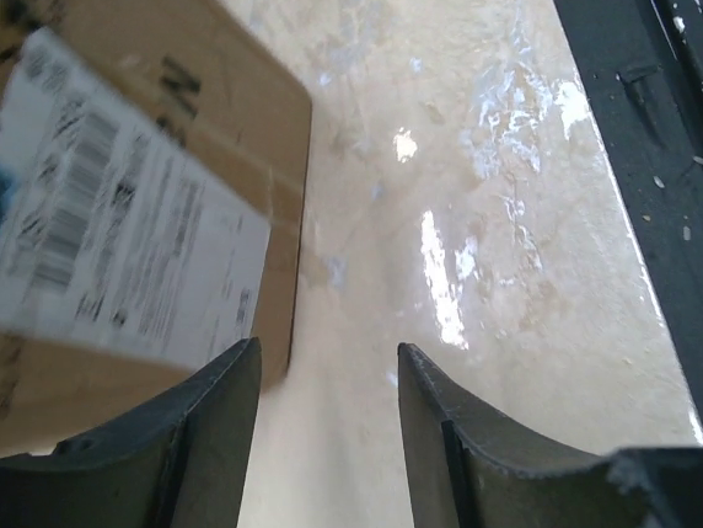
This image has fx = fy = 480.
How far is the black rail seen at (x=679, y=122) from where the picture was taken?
204 mm

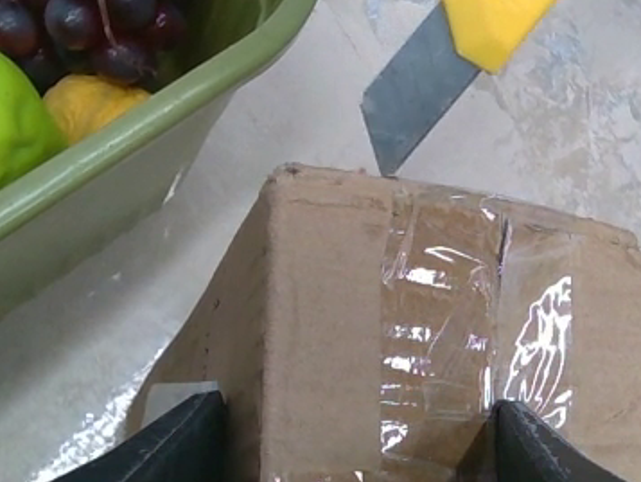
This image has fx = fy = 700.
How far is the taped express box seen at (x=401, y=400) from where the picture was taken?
128 mm

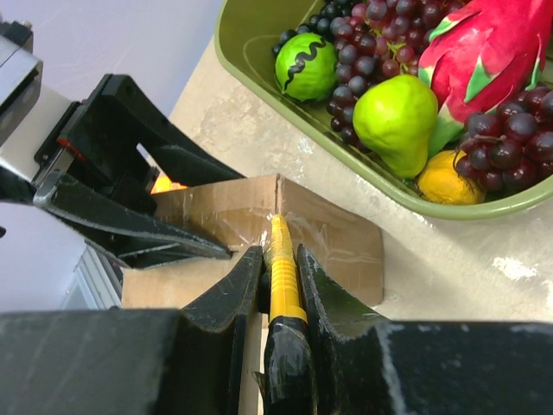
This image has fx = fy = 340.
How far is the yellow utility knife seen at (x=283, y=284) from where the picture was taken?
104 mm

